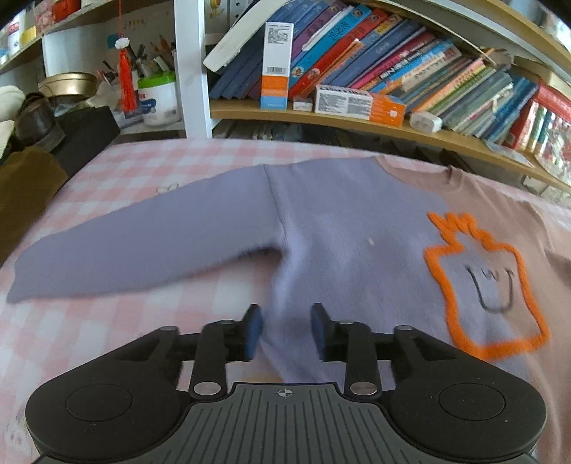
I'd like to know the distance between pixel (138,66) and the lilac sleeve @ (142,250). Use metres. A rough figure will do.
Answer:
about 0.50 metres
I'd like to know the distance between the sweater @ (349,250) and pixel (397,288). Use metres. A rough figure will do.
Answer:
about 0.05 metres
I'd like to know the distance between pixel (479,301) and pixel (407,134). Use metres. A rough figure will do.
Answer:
about 0.30 metres
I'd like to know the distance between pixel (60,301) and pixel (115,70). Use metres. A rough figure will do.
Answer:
about 0.60 metres
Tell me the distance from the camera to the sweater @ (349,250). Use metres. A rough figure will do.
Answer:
about 0.21 metres
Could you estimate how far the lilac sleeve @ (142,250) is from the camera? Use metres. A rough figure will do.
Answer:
about 0.21 metres
